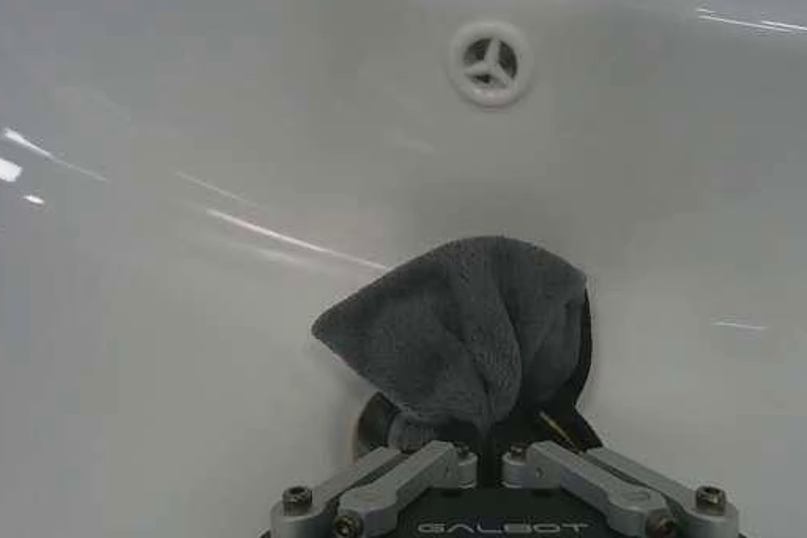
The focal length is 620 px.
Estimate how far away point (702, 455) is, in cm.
20.6
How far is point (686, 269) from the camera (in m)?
0.209
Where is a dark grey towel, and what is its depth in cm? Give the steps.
Position in the image: (470, 327)
Endpoints: (374, 384), (582, 274)
Size in the image = √((582 - 374)² + (384 - 274)²) = 235 px
Real size ≈ 7.4 cm
Depth = focal length · real size / size in the image = 620 · 7.4 / 235 = 19.5 cm
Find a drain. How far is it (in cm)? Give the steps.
Position in the image: (487, 59)
Endpoints: (490, 22), (490, 106)
Size in the image = 106 - 22 = 84 px
Real size ≈ 2.5 cm
Depth = focal length · real size / size in the image = 620 · 2.5 / 84 = 18.5 cm
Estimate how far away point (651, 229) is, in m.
0.206
